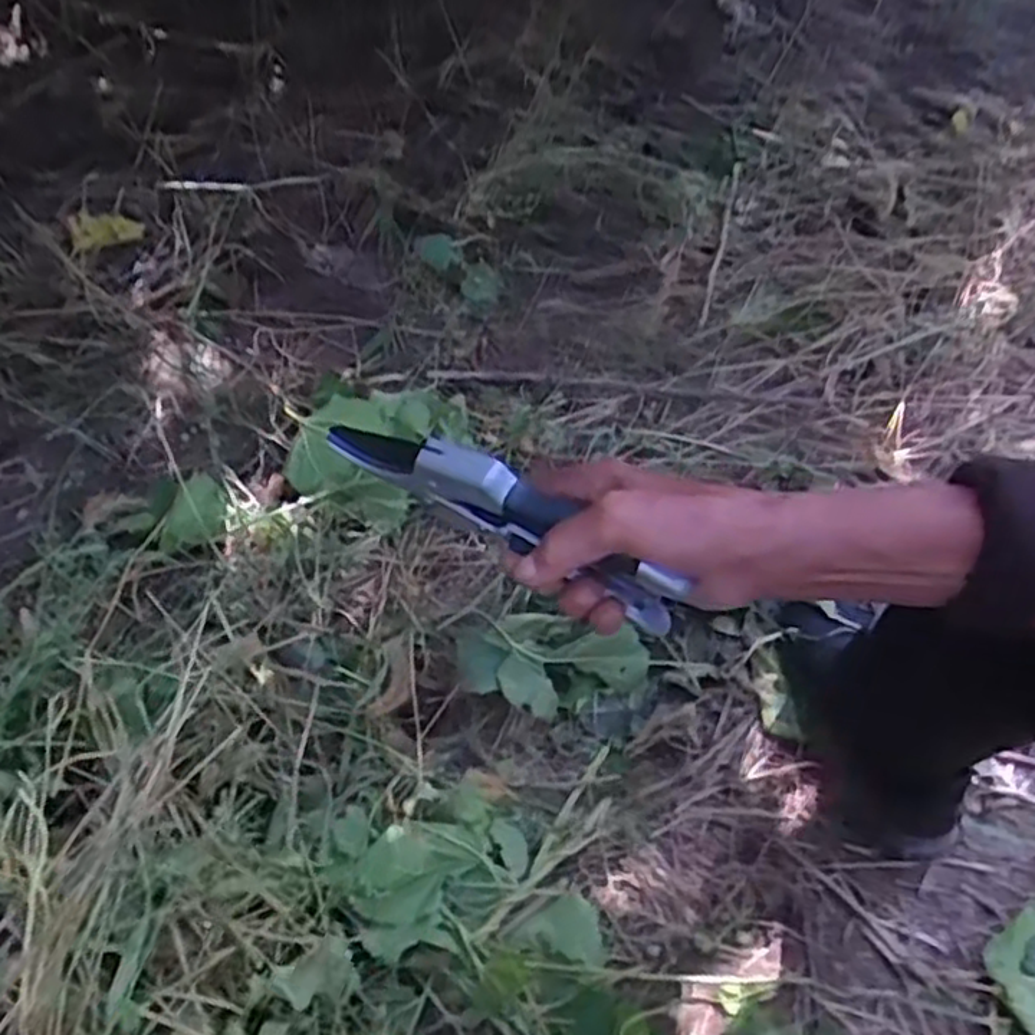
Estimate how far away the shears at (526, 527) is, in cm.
43.4
